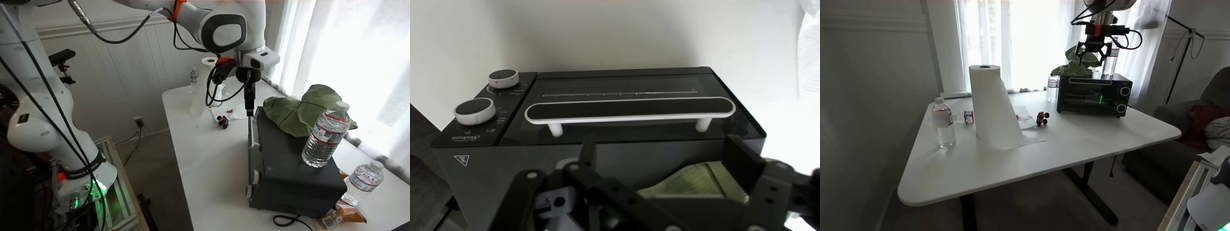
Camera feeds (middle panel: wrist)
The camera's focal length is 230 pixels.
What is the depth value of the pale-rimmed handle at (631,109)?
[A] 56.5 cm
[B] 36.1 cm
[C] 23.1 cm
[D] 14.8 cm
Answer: C
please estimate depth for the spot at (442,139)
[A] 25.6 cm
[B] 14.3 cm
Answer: A
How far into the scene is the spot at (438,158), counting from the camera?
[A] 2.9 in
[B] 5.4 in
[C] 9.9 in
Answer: C
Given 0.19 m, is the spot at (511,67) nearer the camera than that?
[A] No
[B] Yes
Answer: A
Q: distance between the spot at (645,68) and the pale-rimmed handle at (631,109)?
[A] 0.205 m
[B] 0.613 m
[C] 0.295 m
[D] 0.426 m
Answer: A
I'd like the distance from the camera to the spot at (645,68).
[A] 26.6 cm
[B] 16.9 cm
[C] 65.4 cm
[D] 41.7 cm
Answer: D
